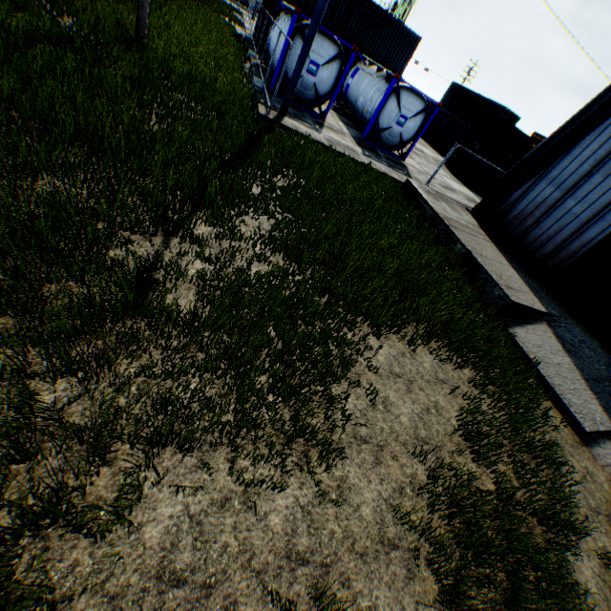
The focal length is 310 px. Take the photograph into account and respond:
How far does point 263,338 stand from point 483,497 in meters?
3.27

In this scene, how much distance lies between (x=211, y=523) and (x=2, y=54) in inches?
316

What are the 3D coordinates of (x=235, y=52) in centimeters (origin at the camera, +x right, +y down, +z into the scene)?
(-383, -1382, 1666)

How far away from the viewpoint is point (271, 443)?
10.1 feet

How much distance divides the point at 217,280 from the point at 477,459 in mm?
4380

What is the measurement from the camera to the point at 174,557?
7.41 feet

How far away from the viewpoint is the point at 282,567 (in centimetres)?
250

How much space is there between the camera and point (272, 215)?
6.13 meters

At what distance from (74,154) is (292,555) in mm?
6113

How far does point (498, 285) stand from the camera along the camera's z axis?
7.87 metres

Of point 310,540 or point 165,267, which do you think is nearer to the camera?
point 310,540

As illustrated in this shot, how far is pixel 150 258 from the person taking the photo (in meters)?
4.15

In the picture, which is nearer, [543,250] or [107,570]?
[107,570]

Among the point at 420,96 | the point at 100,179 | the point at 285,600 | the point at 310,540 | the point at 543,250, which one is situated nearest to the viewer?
the point at 285,600

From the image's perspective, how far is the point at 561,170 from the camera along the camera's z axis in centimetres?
1027

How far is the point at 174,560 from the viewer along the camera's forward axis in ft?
7.36

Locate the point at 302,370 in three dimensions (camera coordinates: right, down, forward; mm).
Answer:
(-42, 816, 3812)

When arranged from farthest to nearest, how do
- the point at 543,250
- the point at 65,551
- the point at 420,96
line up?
the point at 420,96 → the point at 543,250 → the point at 65,551

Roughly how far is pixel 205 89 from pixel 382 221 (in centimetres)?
703

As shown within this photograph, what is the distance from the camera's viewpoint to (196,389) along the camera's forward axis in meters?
3.14

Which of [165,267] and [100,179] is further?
[100,179]

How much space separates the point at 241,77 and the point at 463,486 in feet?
49.5

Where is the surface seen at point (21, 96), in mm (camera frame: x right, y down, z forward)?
(-4492, -3299, 4832)
